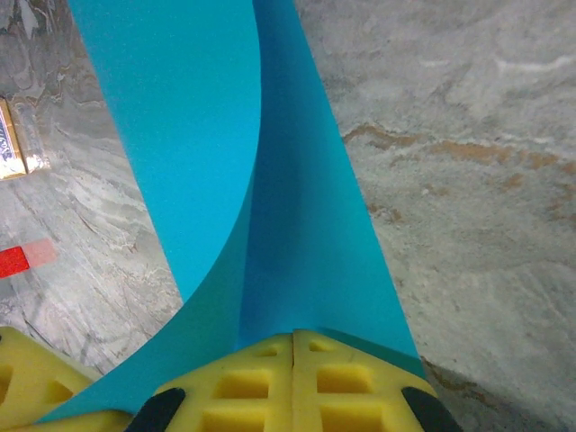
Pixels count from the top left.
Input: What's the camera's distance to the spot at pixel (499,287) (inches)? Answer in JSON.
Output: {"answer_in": 2.5}
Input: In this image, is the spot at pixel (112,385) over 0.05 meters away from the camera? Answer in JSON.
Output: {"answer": true}
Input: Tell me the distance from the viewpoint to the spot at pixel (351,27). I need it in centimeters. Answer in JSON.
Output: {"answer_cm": 6.7}
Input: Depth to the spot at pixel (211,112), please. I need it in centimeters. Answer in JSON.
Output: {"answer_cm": 10.0}
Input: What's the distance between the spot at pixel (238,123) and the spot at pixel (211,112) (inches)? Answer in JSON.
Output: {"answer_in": 0.5}
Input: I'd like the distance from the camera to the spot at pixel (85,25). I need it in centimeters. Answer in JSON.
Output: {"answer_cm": 13.7}
